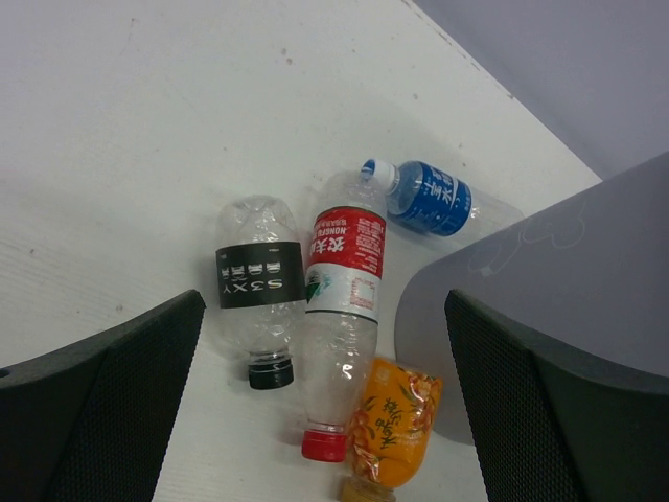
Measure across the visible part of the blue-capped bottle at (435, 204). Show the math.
Real size ≈ 6.2 cm
Opposite edges: (422, 232), (450, 176)
Size in pixels = √((450 - 422)² + (232 - 176)²) = 63 px
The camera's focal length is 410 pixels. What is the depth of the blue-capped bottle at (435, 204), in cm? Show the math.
Distance = focal length · real size / size in pixels = 410 · 6.2 / 63 = 40.3 cm
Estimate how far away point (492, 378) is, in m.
0.11
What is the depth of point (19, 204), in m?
0.25
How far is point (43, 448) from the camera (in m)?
0.07
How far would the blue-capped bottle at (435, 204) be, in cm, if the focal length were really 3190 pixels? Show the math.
Distance = focal length · real size / size in pixels = 3190 · 6.2 / 63 = 313.9 cm
